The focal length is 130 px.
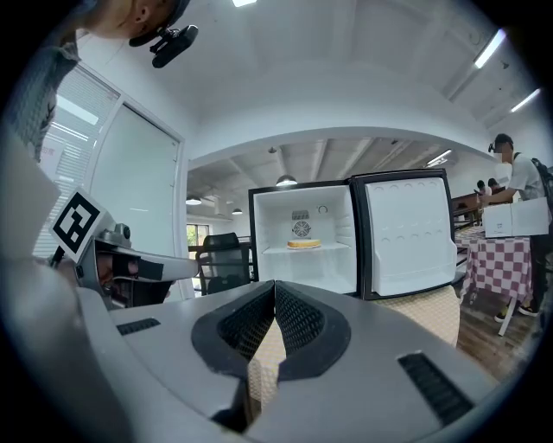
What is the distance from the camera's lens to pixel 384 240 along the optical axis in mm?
360

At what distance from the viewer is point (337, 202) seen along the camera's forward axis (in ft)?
1.863

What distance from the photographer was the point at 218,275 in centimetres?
108.3

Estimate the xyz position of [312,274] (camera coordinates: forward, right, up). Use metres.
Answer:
(0.643, 0.187, -0.296)

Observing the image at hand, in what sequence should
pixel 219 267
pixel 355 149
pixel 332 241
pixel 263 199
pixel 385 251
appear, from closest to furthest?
pixel 385 251 < pixel 263 199 < pixel 332 241 < pixel 219 267 < pixel 355 149

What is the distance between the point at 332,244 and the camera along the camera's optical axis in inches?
23.37

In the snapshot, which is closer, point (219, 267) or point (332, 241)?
point (332, 241)

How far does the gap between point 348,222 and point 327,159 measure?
13.639 ft

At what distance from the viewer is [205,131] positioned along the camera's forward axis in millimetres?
1528

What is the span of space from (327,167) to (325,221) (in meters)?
4.221

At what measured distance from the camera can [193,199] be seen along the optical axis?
10.961 feet

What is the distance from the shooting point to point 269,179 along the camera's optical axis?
4.191m

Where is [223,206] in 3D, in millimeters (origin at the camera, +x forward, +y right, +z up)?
(4465, -1911, 435)

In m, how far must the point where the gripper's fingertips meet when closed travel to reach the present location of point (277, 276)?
0.620

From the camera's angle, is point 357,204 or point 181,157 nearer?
point 357,204

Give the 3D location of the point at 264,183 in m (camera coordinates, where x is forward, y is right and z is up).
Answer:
(4.220, -0.394, 1.146)

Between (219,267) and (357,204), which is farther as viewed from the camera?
(219,267)

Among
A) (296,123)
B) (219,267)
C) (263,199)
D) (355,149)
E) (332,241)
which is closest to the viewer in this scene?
(263,199)

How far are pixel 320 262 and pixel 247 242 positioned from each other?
839 millimetres

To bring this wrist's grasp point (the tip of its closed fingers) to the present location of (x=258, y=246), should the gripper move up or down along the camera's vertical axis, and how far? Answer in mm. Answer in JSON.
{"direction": "down", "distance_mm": 54}

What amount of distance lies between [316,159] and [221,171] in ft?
9.633

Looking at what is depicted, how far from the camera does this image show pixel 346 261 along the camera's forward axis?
1.647ft

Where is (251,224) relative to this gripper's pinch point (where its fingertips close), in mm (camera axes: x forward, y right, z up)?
(395, -90, 30)

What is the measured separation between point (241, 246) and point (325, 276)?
2.867ft

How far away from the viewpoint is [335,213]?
2.008ft

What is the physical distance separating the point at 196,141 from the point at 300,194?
1880 millimetres

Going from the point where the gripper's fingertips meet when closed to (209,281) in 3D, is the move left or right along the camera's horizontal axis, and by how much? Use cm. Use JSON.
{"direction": "left", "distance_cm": 60.5}
